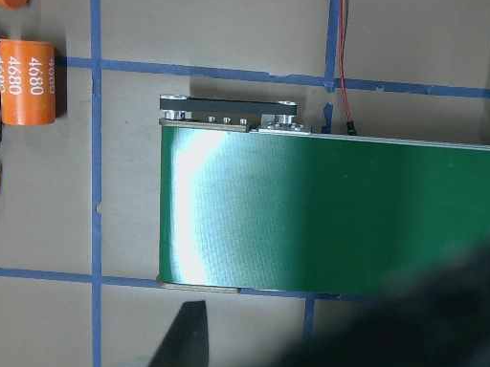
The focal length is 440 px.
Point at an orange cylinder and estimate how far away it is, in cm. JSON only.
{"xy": [26, 61], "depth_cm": 41.2}
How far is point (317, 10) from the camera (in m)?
0.444
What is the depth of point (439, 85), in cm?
45.7
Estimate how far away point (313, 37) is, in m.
0.448
